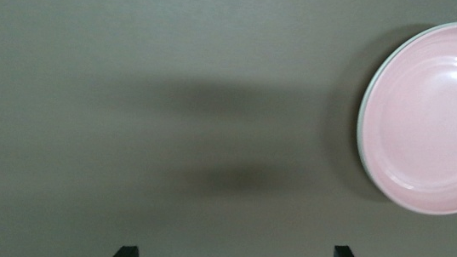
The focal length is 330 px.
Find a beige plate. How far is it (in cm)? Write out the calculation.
Position in the image: (363, 144)
Edges: (442, 25), (442, 214)
Span in the image = 214 − 25 = 189 px
Actual span ≈ 20.2 cm
Depth = focal length × actual span ÷ span in the image = 330 × 20.2 ÷ 189 = 35.3 cm
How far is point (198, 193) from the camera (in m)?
0.351
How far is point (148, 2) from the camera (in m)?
0.297
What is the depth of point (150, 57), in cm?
30.9
